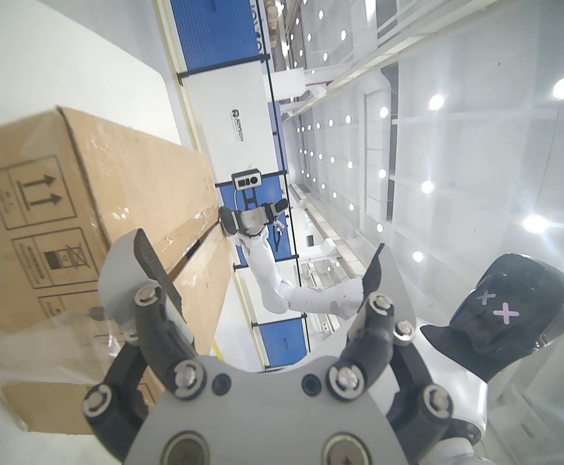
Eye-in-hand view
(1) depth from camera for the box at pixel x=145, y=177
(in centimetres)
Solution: 16.1
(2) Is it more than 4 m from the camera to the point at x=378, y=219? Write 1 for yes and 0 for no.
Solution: 1
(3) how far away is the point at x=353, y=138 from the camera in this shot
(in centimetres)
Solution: 552.8
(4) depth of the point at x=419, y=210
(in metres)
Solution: 4.420
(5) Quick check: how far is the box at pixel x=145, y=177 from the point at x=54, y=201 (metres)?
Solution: 0.065
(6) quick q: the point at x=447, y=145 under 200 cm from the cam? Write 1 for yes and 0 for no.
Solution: 0
